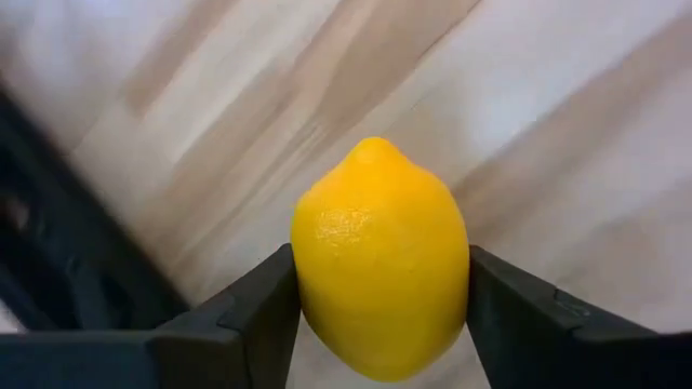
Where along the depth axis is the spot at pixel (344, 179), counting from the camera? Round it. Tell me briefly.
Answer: Looks like 9 centimetres.
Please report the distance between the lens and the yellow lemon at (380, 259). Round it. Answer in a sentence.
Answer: It's roughly 8 centimetres from the lens.
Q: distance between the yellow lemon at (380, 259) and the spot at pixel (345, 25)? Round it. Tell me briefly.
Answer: Estimated: 10 centimetres.
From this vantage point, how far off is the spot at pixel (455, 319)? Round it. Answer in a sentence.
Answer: The spot at pixel (455, 319) sits about 9 centimetres away.
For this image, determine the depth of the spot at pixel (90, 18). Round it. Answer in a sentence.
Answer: The depth is 16 centimetres.
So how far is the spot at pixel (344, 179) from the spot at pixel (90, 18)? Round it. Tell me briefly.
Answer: 15 centimetres
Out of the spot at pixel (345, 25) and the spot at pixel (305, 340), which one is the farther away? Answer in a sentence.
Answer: My answer is the spot at pixel (305, 340).
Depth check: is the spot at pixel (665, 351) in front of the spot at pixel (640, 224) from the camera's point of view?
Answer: Yes.
